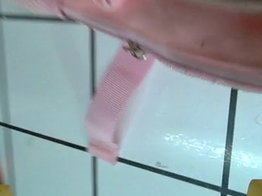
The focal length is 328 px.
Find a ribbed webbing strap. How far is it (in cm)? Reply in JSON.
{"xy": [114, 102], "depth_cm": 23.1}
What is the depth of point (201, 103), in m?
0.199
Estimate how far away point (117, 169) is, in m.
0.245
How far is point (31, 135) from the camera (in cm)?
28.7
